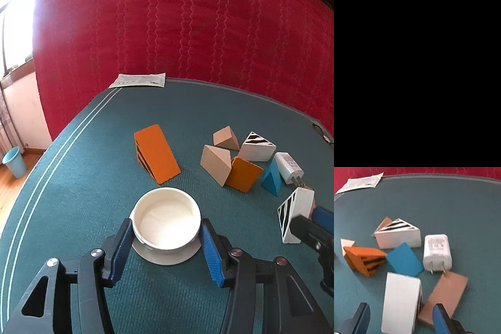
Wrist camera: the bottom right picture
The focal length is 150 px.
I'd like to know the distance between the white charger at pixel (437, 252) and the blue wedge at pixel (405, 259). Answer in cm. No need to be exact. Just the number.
4
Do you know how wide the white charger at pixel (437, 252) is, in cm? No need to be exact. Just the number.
3
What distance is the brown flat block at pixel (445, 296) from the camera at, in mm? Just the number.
138
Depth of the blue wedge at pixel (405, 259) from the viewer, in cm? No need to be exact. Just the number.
17
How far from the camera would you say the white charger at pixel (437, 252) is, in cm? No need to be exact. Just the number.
16
